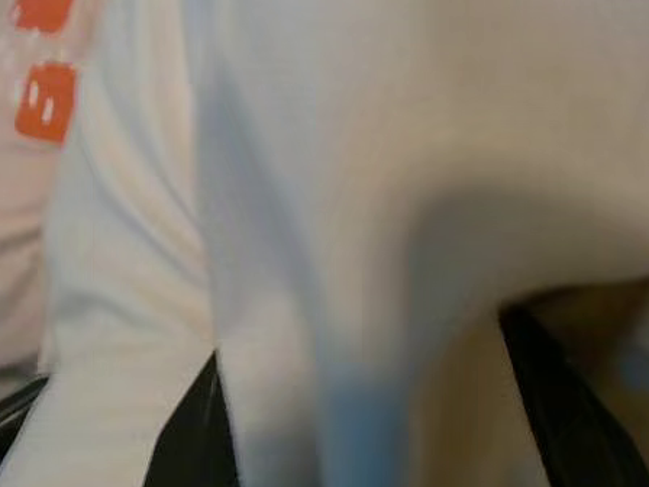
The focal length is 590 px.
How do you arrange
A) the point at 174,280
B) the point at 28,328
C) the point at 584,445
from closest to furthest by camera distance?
the point at 584,445 → the point at 174,280 → the point at 28,328

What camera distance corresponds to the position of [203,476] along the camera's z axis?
65 millimetres

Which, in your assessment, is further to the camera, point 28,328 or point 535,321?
point 28,328

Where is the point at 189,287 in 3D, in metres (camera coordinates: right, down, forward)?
(-0.027, 0.009, 0.117)

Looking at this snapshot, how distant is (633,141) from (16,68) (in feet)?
1.46

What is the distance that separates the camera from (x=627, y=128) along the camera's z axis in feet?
0.23

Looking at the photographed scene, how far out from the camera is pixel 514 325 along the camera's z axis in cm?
8.1

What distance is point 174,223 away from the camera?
12.3cm

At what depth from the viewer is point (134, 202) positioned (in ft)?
0.44

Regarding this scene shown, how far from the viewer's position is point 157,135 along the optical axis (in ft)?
0.43

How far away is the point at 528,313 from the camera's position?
0.272 feet

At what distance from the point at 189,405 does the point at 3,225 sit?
37.3 centimetres

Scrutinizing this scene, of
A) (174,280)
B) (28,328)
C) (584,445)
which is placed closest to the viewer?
(584,445)

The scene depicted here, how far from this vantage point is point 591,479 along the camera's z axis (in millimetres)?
70

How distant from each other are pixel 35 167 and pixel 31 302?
0.299ft

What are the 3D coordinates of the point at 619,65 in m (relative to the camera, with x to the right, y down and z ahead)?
(0.035, -0.021, 0.069)

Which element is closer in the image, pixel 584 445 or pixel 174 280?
pixel 584 445

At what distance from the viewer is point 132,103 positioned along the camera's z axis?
0.14 meters

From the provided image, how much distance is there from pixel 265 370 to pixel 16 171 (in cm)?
38.7

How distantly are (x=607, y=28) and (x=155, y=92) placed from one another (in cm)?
9.7

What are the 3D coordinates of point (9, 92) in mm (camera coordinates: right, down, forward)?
(-223, -107, 409)
